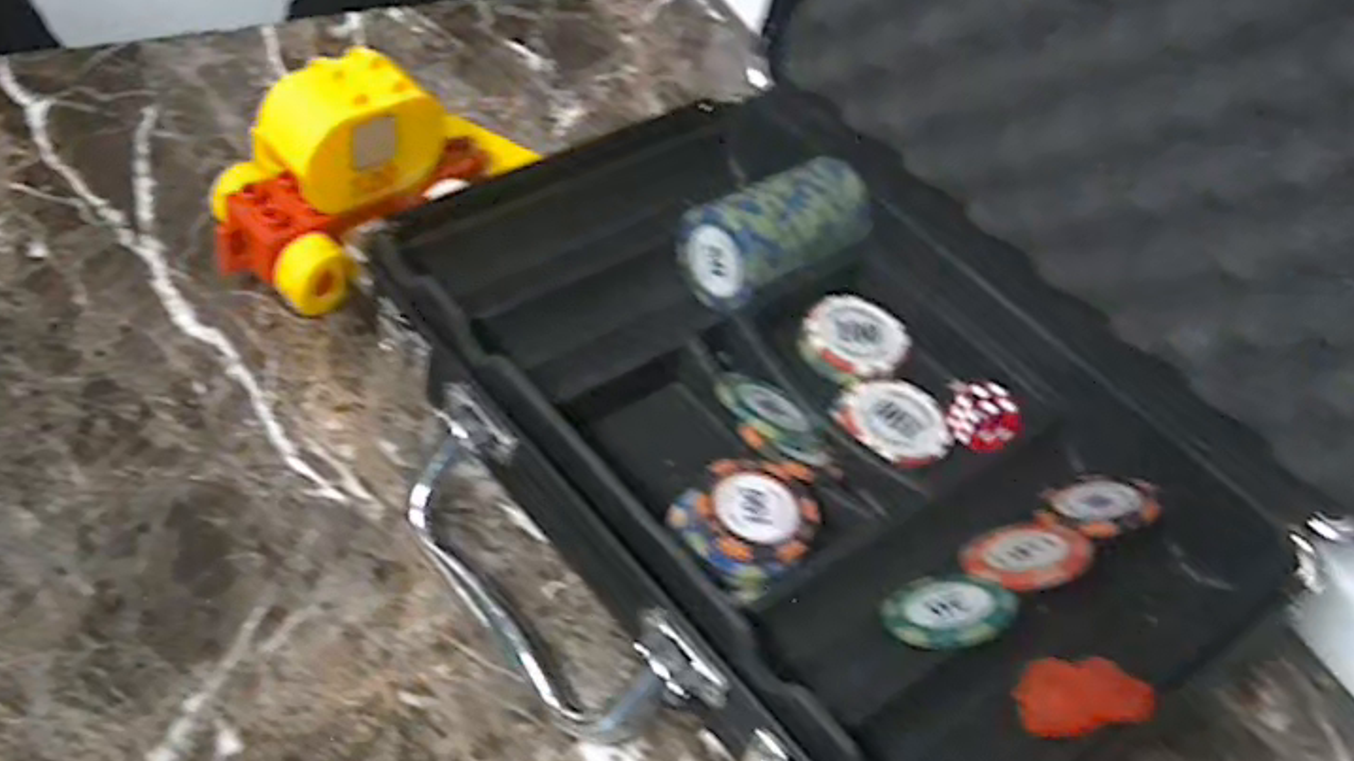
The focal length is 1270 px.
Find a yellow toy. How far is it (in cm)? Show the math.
Position in the image: (355, 148)
Endpoints: (218, 261), (433, 99)
Size in pixels = sqrt((433 - 218)**2 + (261 - 99)**2) = 269 px
Physical size ~ 9.8 cm
Distance = focal length * physical size / size in pixels = 1270 * 9.8 / 269 = 46.3 cm
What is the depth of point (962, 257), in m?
0.485
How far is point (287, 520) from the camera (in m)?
0.419
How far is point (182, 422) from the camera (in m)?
0.440
